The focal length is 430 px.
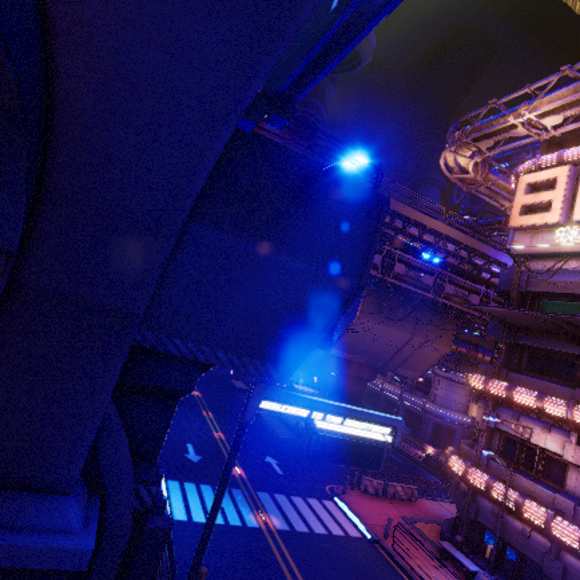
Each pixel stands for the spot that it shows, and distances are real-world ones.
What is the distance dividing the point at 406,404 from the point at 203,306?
4989 cm

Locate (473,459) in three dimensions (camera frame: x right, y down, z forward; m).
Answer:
(10.10, 9.09, 23.33)

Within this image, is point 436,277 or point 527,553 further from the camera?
point 436,277

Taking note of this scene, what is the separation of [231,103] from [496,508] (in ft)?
77.2

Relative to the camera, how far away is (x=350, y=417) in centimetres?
1348

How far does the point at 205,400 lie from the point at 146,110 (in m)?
38.5

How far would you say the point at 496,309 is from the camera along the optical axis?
65.1 ft

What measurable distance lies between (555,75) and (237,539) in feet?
89.6

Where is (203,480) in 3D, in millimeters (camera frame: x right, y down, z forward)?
(-4385, 9986, 24843)

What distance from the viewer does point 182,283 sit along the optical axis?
11493mm

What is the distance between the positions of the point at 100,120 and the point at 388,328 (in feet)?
101

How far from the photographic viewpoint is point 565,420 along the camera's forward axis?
18.6 meters

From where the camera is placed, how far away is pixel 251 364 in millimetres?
13992

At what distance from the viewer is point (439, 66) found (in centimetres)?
7255

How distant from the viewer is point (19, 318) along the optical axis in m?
9.47

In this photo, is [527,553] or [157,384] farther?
[527,553]

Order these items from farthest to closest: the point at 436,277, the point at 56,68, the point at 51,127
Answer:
the point at 436,277 → the point at 51,127 → the point at 56,68

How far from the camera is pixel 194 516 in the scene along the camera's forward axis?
819 inches

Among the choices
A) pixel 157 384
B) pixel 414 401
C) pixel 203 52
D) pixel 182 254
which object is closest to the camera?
pixel 203 52

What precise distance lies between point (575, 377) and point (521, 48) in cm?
7480

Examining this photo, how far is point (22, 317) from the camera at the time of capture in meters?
9.49

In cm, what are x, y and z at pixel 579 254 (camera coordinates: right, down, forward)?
(1473, -180, 2005)

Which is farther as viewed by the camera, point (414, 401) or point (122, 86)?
point (414, 401)
